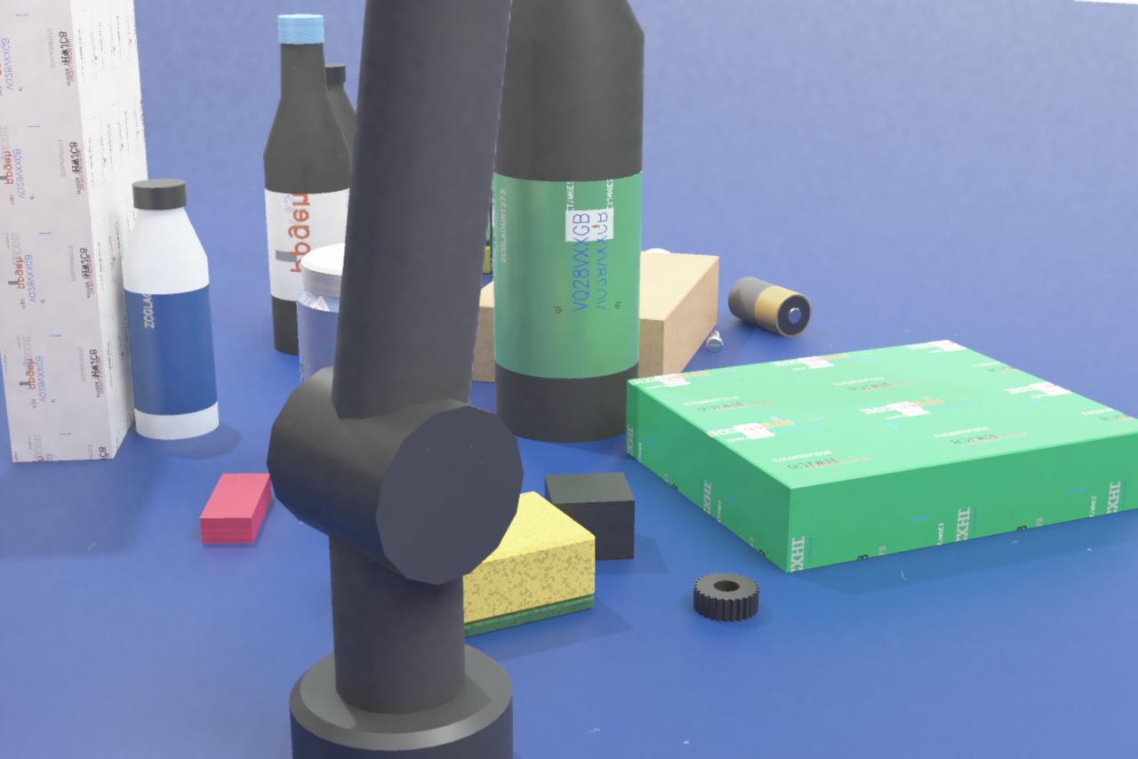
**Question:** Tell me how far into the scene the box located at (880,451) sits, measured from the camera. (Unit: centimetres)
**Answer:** roughly 74.7 cm

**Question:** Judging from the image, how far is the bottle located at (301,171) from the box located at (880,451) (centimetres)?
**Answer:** roughly 46.6 cm

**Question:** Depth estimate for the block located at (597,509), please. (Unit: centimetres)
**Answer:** roughly 71.9 cm

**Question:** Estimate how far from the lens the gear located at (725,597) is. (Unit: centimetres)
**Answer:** roughly 66.4 cm

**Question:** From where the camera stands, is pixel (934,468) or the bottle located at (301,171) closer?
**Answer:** pixel (934,468)

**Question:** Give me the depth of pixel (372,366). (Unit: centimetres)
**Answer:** roughly 48.8 cm

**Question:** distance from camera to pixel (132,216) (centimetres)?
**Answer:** roughly 94.3 cm

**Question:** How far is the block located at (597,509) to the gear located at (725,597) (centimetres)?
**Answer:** roughly 8.5 cm

